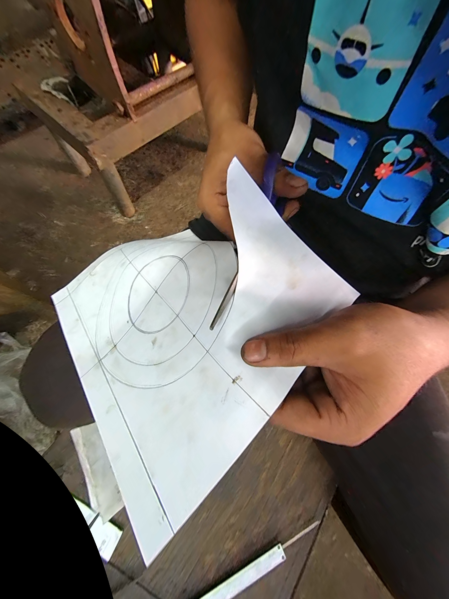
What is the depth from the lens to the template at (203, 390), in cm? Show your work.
Opposite edges: (122, 501), (355, 289)
Real span across the view: about 30.1 cm
Apparent span = sqrt((355 - 122)^2 + (501 - 289)^2) = 315 px
Focal length: about 200 px
Depth = focal length * real span / apparent span = 200 * 30.1 / 315 = 19.1 cm
